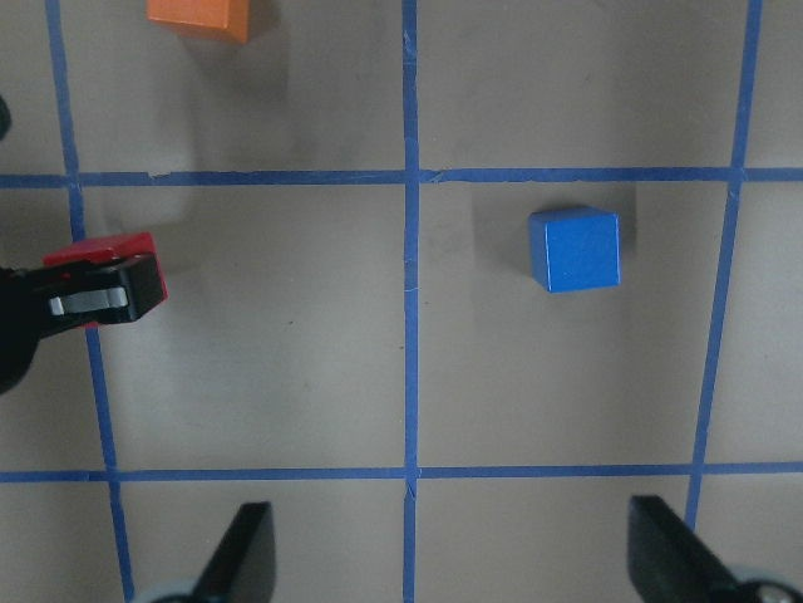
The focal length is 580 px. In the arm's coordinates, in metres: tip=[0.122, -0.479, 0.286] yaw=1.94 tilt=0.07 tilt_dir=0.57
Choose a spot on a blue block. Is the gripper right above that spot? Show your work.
Blue block: at (572, 241)
Going straight down, the gripper lands at: (416, 311)
Error right in the picture: about 0.103 m
Error up in the picture: about 0.056 m
Picture right, in the arm's axes = (cos(yaw), sin(yaw)) = (cos(1.94), sin(1.94)) = (-0.361, 0.933)
Picture up, in the arm's axes = (-sin(yaw), cos(yaw)) = (-0.933, -0.361)
Move = error right * picture right + error up * picture up = 0.103 * (-0.361, 0.933) + 0.056 * (-0.933, -0.361) = (-0.089, 0.076) m
Target = tip + move = (0.122, -0.479) + (-0.089, 0.076) = (0.033, -0.403) m
Distance to move = sqrt((-0.089)^2 + 0.076^2) = 0.117 m
Lined up (within 0.02 m)? 0.117 >= 0.02, so no
